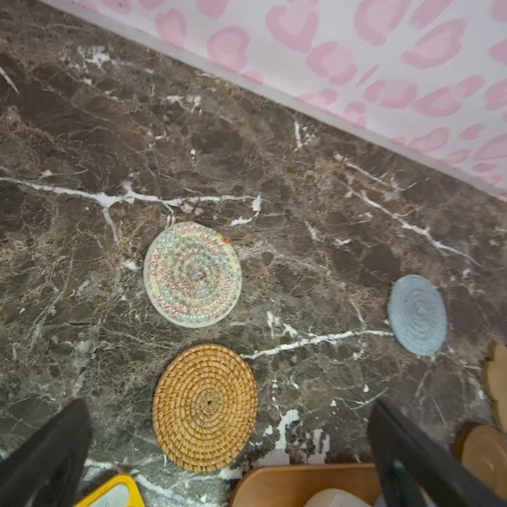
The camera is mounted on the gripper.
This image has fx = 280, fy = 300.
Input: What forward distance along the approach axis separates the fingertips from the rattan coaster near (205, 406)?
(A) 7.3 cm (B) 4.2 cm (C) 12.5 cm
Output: (C)
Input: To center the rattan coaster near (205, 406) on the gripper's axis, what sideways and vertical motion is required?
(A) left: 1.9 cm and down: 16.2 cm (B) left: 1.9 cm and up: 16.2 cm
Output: (A)
